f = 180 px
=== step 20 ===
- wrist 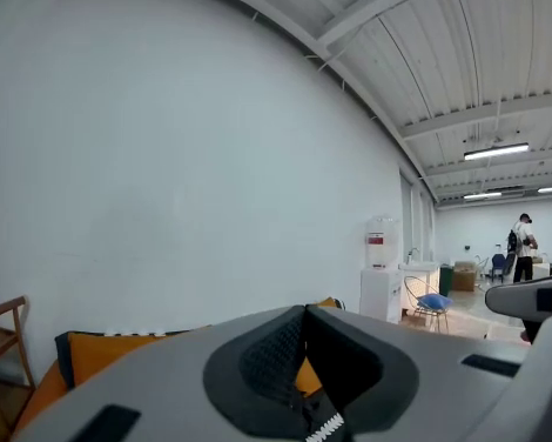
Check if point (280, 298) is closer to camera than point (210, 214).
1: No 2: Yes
1
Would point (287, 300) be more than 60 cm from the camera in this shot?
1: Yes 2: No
1
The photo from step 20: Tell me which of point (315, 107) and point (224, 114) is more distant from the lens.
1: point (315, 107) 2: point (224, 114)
1
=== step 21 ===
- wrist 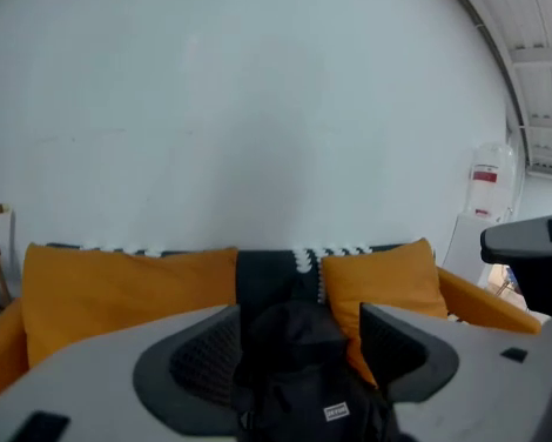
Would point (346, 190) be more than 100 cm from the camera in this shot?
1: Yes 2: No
2
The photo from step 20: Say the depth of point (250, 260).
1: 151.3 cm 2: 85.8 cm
2
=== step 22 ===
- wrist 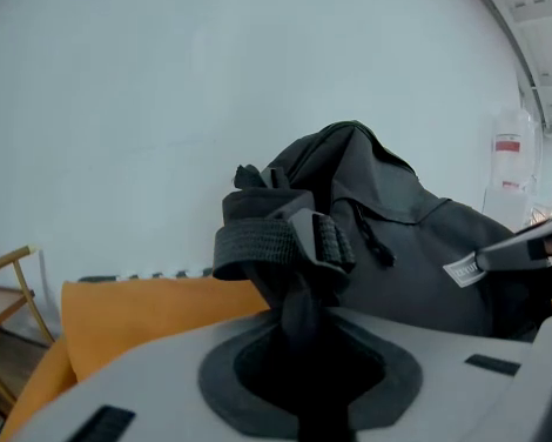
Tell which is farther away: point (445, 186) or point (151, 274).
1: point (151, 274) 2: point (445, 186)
2
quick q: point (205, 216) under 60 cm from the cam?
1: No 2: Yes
2
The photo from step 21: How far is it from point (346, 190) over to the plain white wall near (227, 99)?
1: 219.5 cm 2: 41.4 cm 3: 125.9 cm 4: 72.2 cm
2
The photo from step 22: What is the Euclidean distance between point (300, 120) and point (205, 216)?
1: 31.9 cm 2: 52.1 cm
1
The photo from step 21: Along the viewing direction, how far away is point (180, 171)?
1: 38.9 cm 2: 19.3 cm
1
